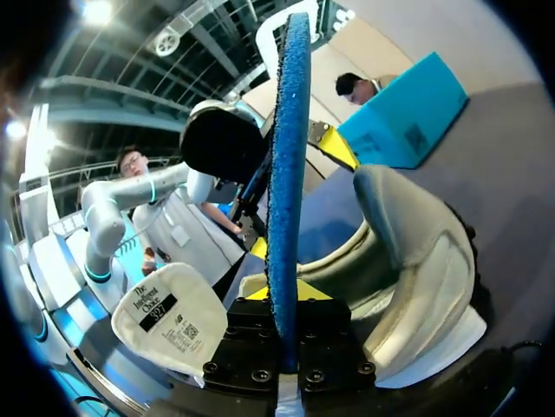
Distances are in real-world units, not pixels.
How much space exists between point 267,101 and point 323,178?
1078mm

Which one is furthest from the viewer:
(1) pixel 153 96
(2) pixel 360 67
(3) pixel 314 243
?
(1) pixel 153 96

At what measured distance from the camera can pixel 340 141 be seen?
11.7cm

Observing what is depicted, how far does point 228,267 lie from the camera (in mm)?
907

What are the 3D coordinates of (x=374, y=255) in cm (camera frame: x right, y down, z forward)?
(5.5, 2.7, 10.8)

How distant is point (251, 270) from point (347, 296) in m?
0.527

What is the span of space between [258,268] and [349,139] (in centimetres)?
46.0

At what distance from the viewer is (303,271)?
118 mm

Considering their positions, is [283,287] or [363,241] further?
[363,241]

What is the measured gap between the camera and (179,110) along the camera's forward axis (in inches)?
155.16

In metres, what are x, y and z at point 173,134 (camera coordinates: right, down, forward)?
(-3.578, -2.448, 4.429)

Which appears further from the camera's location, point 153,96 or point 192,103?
point 192,103

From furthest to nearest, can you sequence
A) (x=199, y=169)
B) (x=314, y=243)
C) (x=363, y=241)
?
(x=314, y=243), (x=199, y=169), (x=363, y=241)

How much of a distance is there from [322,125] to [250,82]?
5.889 meters

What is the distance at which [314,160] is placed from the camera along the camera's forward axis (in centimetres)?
188.6

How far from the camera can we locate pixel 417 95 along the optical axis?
8.70 inches

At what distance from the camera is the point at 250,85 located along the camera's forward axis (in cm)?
452.9

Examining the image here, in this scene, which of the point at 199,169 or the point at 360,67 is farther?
the point at 360,67

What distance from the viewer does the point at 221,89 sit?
4.397 meters

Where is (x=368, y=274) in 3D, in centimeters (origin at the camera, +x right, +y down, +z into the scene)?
(5.6, 4.4, 11.6)

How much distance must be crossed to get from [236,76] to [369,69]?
4.446 m

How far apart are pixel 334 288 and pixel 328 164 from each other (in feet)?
6.321

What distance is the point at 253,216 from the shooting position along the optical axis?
0.182 metres
